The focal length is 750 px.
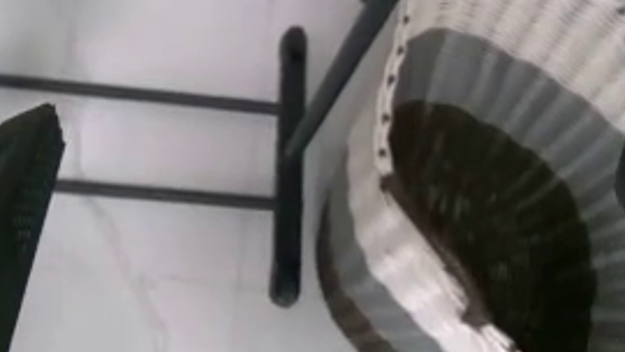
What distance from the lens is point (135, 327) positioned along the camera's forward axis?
97.9 cm

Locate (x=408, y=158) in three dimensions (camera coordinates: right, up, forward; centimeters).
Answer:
(13.1, 2.6, 104.2)

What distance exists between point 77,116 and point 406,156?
46.3cm

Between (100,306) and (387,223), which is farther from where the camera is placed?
(100,306)

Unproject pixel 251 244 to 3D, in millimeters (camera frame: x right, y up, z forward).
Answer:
(-88, -94, 1043)

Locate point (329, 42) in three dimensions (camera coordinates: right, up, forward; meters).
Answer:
(0.024, 0.207, 1.145)

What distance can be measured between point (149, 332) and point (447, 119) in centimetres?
48.3

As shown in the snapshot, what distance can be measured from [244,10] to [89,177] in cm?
34.5

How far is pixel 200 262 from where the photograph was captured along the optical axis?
1021 millimetres

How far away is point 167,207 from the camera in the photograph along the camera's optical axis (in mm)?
1032

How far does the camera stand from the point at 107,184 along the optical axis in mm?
1018

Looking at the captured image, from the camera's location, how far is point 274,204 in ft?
3.459

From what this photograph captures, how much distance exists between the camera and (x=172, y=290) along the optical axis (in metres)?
1.003

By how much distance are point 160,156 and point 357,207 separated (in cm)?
42.4

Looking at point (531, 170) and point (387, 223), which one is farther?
point (531, 170)

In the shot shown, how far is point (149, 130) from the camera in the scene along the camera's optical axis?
1051 mm

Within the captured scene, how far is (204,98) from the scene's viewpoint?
3.528 feet

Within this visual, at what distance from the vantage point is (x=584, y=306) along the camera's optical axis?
3.099ft

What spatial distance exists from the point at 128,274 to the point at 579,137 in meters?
0.598
